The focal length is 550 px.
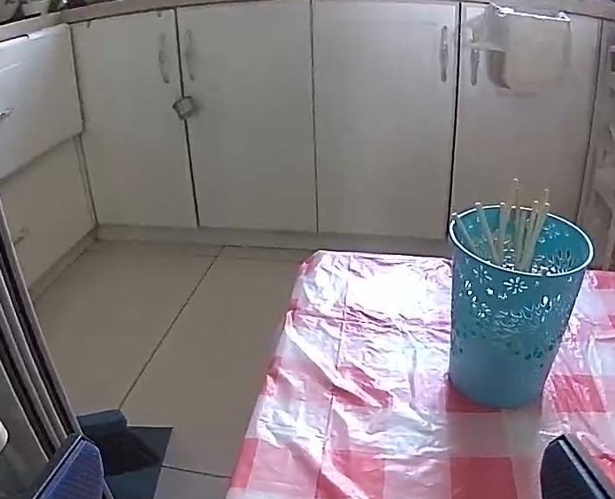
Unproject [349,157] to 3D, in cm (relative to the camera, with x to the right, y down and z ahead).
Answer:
(11.2, -25.0, 146.9)

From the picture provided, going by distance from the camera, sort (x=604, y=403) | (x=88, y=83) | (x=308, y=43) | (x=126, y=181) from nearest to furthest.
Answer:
(x=604, y=403)
(x=308, y=43)
(x=88, y=83)
(x=126, y=181)

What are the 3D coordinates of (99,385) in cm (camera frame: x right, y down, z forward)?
(-47.9, 30.6, 116.0)

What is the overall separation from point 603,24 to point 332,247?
0.997m

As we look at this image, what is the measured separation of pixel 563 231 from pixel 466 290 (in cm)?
12.3

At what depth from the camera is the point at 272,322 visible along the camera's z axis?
1.353m

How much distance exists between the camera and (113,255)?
1.674 m

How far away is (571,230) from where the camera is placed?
47.1 centimetres

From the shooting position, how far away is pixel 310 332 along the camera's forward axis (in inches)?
23.59

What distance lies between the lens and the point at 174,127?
1.517 metres

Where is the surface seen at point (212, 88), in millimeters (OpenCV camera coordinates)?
(-260, -443, 1441)

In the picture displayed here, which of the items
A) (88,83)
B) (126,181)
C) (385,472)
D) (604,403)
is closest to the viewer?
(385,472)

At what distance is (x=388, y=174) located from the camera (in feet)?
4.826

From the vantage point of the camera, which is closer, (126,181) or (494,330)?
(494,330)

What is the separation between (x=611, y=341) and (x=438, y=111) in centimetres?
92.0

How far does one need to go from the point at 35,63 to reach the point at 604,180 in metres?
1.484

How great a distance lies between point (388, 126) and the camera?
140.6 centimetres

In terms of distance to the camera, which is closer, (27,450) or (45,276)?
(27,450)

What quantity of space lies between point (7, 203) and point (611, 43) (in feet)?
5.272

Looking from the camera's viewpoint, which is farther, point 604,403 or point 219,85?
point 219,85

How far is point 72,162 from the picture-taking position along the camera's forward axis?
1551mm

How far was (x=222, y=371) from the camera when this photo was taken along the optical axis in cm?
119.6

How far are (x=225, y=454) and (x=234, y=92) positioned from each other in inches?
36.94
